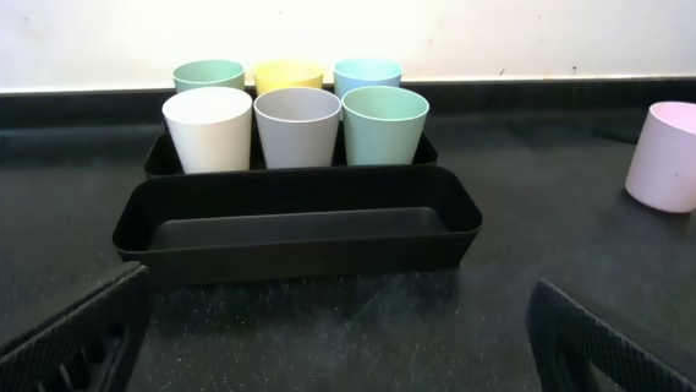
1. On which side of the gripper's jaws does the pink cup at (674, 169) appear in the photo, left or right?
right
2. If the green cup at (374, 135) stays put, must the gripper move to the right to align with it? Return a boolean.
True
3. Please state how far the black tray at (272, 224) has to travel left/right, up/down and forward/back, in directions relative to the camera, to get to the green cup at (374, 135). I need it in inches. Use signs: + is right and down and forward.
[3.4, -3.0, -0.3]
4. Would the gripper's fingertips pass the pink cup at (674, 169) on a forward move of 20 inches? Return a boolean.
True
